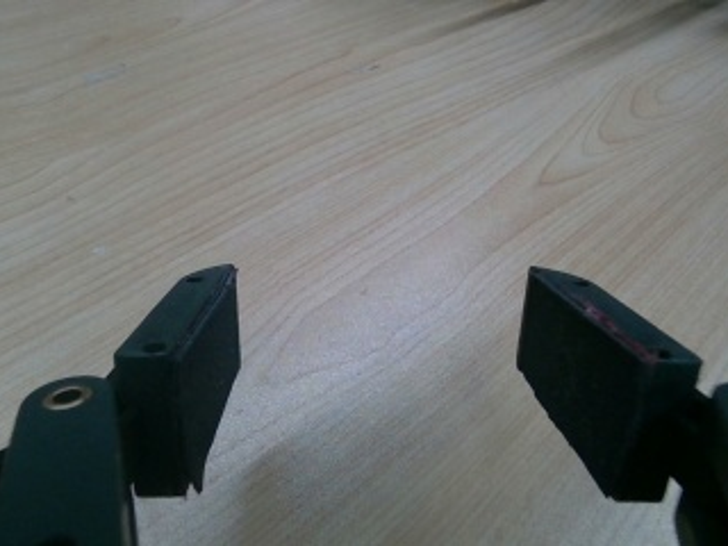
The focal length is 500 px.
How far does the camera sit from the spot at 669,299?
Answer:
160 mm
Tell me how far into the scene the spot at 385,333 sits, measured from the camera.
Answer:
144 mm
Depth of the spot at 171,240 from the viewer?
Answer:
163 mm
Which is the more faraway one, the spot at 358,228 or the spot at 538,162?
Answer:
The spot at 538,162
